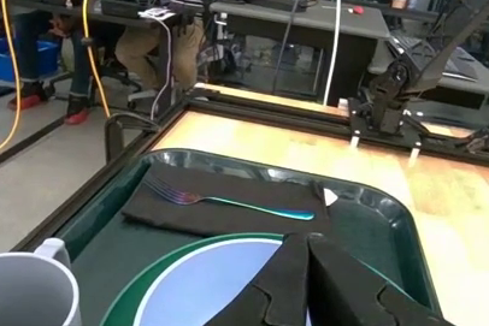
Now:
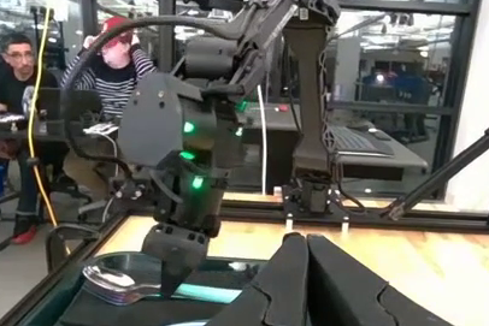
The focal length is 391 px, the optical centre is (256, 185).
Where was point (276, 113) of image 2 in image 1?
[349, 15]
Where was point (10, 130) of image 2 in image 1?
[65, 5]
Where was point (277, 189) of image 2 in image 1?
[343, 101]
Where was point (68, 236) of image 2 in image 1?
[126, 125]
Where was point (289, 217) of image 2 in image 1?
[356, 134]
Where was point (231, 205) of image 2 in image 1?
[293, 112]
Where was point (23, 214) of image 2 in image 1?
[76, 95]
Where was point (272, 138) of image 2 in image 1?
[342, 44]
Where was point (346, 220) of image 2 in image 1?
[417, 146]
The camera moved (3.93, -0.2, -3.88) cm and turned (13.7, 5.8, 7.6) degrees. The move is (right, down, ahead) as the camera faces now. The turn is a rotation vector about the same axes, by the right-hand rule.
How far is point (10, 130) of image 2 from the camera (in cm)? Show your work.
Match in image 1: (65, 5)
Lens distortion: small
Corrected for the turn = (65, 5) rotated by (-13.7, -5.8, -7.6) degrees = (13, 130)
Disparity in x = 13 - 10 = 3 px, too small to triangulate
Depth: about 183.2 cm
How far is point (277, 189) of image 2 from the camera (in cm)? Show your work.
Match in image 1: (343, 101)
Lens distortion: small
Corrected for the turn = (343, 101) rotated by (-13.7, -5.8, -7.6) degrees = (295, 188)
Disparity in x = 295 - 277 = 18 px
Pixels from centre = 295 - 256 = 39 px
Depth = (focal length * move right - pixels from centre * move ahead) / disparity = (391 * 3.93 - 39 * (-3.88)) / 18 = (1536.63 - (-151.32)) / 18 = 1687.95 / 18 = 93.8 cm
